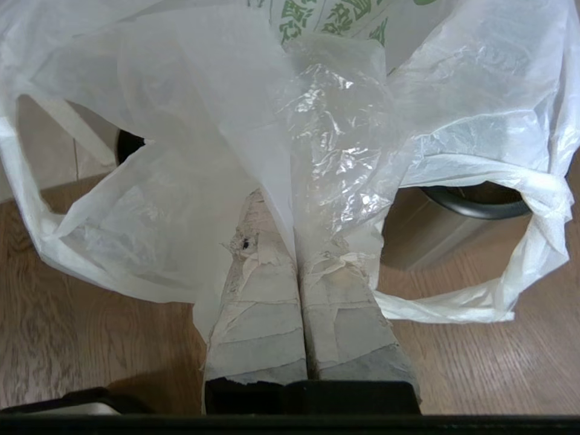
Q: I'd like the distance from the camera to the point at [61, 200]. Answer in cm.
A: 76.2 centimetres
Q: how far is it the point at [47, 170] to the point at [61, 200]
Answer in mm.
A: 84 millimetres
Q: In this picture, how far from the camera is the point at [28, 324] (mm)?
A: 687 millimetres
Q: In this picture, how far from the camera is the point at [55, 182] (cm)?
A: 77.5 centimetres
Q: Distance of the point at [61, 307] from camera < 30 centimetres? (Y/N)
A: N
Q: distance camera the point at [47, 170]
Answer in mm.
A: 784 millimetres
